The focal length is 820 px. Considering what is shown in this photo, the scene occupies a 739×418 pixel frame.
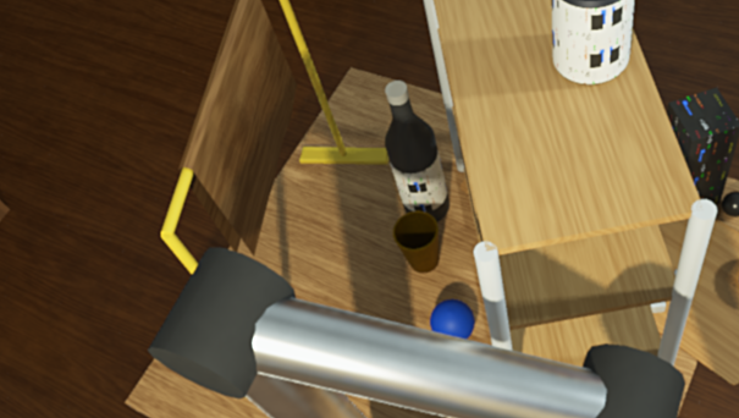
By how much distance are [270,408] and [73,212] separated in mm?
2011

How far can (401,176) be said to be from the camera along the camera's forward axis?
1.252 metres

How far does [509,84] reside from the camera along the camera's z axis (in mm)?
823

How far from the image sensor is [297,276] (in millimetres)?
1355

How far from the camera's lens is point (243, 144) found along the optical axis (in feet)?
3.315

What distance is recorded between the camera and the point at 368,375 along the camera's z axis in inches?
27.13

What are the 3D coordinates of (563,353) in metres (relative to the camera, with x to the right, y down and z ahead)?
(0.239, 0.178, 1.009)

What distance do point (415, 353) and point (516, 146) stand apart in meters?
0.226

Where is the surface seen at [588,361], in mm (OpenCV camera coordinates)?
(198, 138, 743)

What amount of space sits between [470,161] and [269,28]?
0.423 metres

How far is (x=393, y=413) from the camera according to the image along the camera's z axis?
119.9 cm

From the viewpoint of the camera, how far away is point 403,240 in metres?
1.292

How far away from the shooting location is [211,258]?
2.315 ft

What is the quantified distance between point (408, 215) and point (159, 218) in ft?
4.711

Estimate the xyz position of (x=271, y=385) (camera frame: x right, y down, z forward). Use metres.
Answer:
(-0.088, 0.159, 0.747)

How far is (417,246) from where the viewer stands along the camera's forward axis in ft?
4.355
